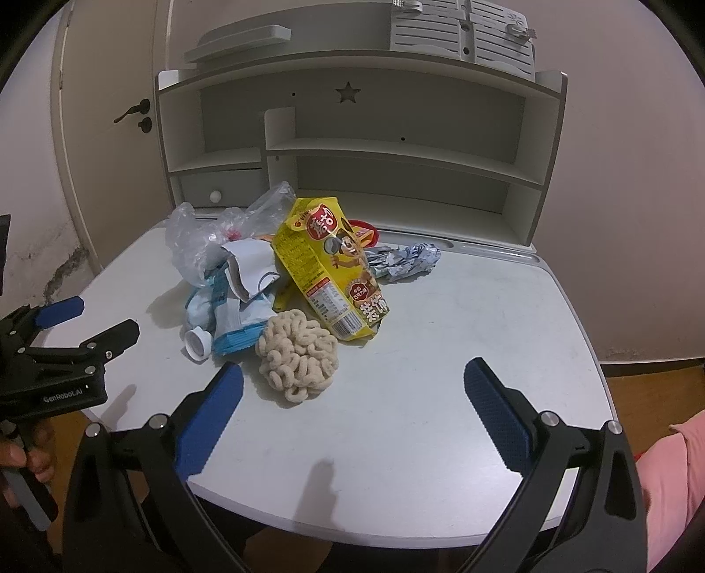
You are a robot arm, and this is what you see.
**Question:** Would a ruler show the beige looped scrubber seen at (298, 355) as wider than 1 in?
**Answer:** yes

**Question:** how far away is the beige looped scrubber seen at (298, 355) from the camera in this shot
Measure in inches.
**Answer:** 8.1 in

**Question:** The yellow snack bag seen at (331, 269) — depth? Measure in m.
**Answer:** 0.255 m

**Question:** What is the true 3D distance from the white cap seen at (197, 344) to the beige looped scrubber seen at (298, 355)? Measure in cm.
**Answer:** 10.9 cm

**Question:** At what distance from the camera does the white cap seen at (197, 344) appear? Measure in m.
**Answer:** 0.226 m

